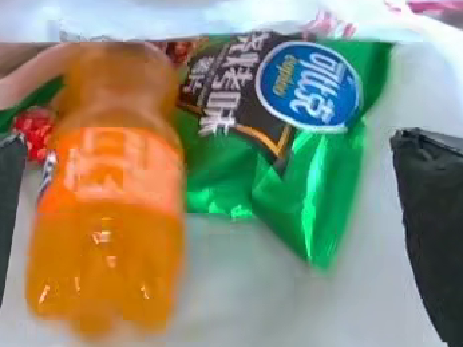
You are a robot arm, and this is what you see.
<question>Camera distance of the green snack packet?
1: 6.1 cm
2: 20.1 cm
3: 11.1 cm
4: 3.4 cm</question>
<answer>2</answer>
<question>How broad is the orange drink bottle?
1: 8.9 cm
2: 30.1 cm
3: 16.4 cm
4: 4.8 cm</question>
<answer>4</answer>
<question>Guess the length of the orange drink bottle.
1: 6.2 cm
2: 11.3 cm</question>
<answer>2</answer>
